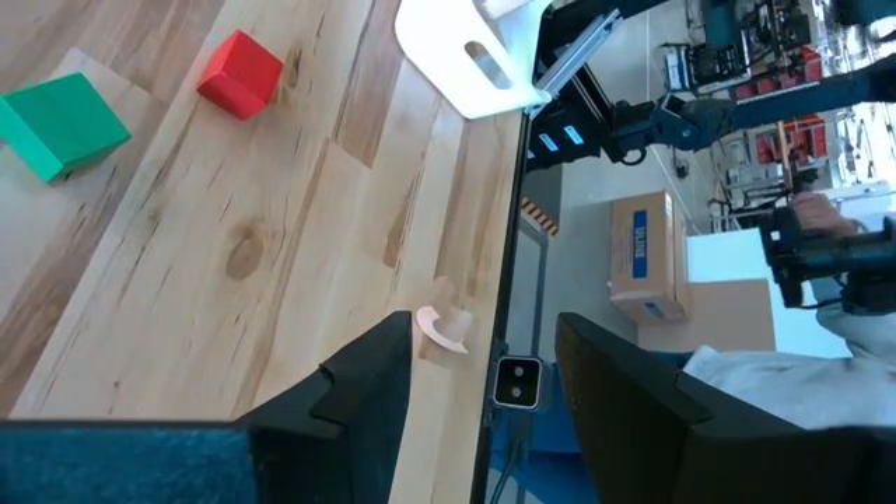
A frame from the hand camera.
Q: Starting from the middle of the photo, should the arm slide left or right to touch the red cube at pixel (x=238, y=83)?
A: Left
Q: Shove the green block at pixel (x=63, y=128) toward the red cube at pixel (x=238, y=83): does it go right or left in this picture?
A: Right
